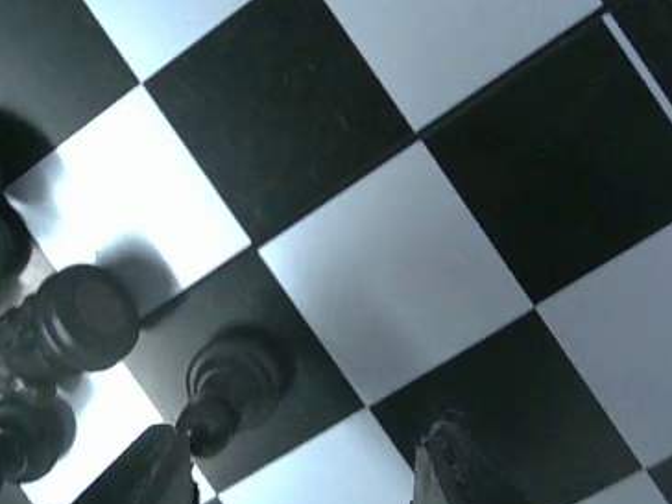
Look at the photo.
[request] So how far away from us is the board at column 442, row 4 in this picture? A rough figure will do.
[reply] Somewhere near 0.11 meters.
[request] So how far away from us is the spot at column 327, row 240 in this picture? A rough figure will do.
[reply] Somewhere near 0.12 meters.
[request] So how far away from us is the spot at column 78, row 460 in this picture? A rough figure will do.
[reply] Somewhere near 0.13 meters.
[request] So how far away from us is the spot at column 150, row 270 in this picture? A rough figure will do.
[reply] Somewhere near 0.12 meters.
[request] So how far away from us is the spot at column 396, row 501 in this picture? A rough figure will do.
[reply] Somewhere near 0.12 meters.
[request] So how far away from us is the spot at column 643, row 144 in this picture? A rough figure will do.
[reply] Somewhere near 0.11 meters.
